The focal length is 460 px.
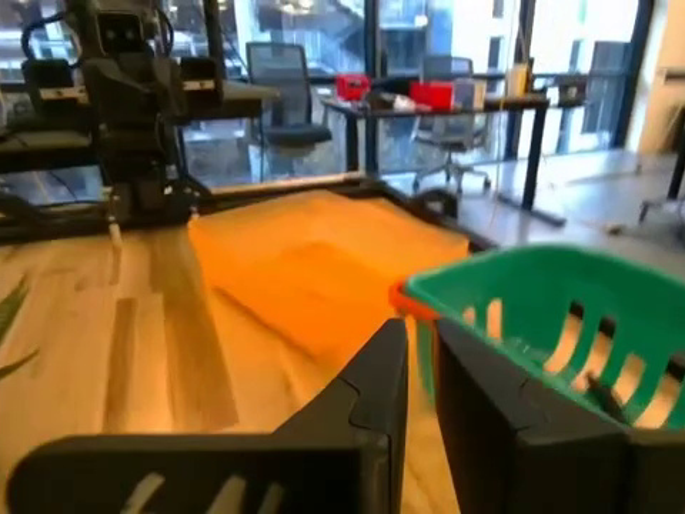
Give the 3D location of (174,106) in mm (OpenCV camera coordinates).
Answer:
(-183, -165, 520)

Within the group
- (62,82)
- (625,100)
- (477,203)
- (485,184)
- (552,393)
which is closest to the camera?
(552,393)

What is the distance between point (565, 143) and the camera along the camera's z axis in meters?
4.482

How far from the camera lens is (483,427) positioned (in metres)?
0.069

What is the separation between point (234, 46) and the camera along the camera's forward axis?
11.006 ft

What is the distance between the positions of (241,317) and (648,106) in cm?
529.5

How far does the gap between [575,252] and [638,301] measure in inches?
2.24

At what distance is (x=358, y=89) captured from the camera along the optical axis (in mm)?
2681

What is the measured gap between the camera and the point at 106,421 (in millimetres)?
334

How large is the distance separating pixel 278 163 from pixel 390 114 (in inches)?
50.27

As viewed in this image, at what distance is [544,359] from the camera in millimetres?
366

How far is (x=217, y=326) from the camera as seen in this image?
0.441m

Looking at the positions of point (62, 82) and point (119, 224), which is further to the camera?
point (119, 224)

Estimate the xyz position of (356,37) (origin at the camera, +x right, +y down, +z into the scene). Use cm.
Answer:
(11.1, -171.4, 359.7)

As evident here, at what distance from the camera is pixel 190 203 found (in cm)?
71.3

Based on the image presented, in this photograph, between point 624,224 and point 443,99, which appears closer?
point 443,99

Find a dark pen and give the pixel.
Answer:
[610, 400]

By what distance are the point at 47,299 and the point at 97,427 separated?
0.231 metres
